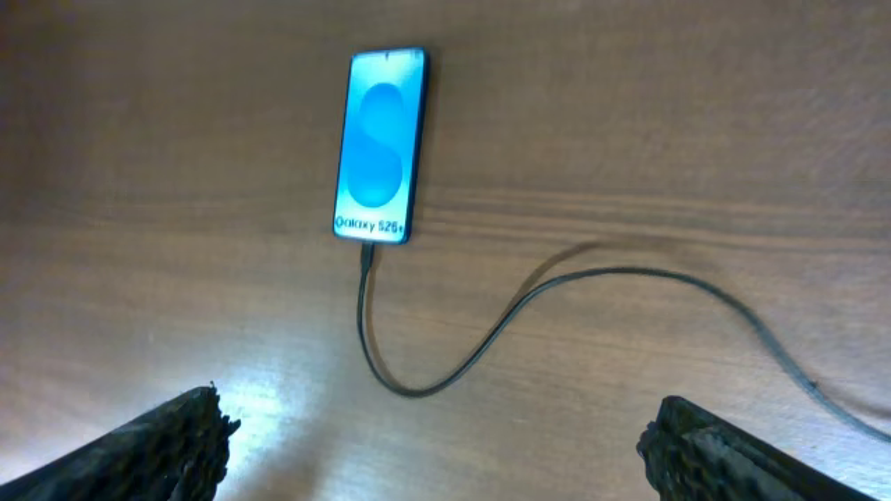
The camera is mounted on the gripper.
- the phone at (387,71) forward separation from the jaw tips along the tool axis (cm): 32.9
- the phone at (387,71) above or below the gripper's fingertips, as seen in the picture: above
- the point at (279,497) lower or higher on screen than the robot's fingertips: lower
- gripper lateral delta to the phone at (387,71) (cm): left 4.7
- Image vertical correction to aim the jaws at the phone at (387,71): up
